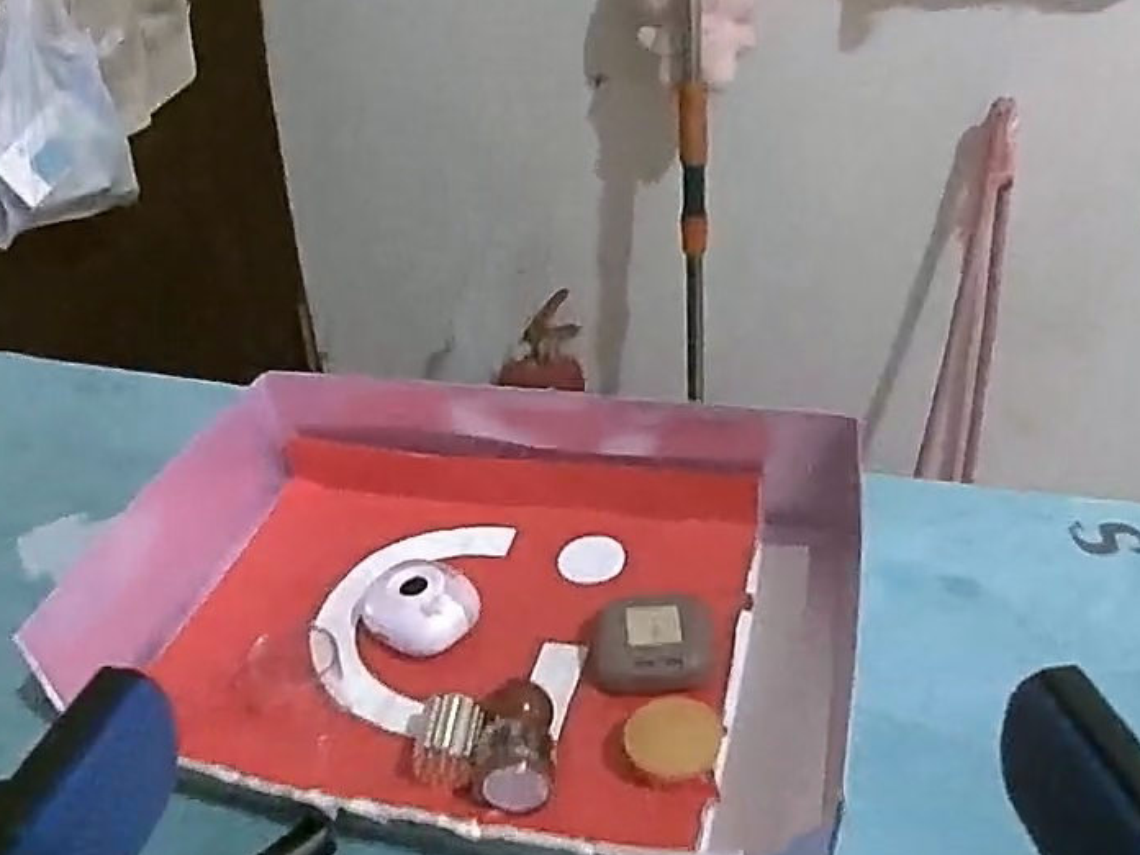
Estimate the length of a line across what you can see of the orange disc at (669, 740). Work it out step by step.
Actual size ≈ 3.9 cm
Opposite edges: (618, 740), (721, 740)
Size in pixels = 721 − 618 = 103 px
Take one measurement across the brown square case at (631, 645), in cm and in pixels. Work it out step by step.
Actual size ≈ 5.1 cm
Opposite edges: (587, 645), (711, 645)
Size in pixels = 711 − 587 = 124 px
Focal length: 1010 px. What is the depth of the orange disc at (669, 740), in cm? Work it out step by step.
Depth = focal length × actual size / size in pixels = 1010 × 3.9 / 103 = 38.2 cm
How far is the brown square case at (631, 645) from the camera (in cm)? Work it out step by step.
Depth = focal length × actual size / size in pixels = 1010 × 5.1 / 124 = 41.5 cm
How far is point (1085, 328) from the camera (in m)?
1.247
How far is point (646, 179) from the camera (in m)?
1.350
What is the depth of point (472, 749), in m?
0.359
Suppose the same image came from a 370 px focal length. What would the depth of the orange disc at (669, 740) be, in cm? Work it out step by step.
Depth = focal length × actual size / size in pixels = 370 × 3.9 / 103 = 14.0 cm
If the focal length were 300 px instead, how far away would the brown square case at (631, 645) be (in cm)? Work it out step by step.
Depth = focal length × actual size / size in pixels = 300 × 5.1 / 124 = 12.3 cm
